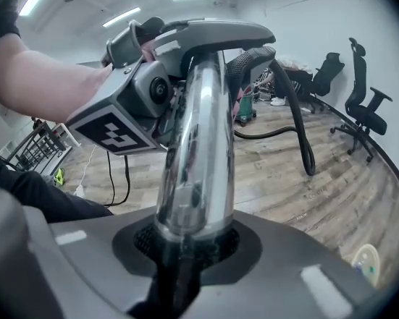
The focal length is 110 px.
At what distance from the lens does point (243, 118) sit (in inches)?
46.60

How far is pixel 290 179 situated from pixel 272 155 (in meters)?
0.263

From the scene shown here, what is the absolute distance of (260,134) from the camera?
1.068 meters

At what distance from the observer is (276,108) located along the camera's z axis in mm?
1437

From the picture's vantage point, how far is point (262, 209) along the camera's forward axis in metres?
0.605

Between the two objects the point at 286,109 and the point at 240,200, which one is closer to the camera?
the point at 240,200

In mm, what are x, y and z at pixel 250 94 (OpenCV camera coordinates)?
(580, -699, 1042)

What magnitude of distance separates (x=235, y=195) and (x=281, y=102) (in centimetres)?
177.6

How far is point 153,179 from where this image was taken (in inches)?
34.94

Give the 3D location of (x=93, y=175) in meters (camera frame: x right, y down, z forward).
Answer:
(-1.295, 0.223, 1.006)

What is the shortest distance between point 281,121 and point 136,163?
179.4 centimetres

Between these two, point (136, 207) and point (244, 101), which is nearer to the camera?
point (136, 207)

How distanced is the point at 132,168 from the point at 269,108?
80.57 inches

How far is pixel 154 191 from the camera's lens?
2.641 feet

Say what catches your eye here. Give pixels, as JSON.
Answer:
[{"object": "hose", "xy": [299, 128]}]

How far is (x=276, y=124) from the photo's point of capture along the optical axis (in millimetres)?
1145

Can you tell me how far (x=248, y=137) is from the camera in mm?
1059

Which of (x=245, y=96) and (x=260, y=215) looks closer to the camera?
(x=260, y=215)
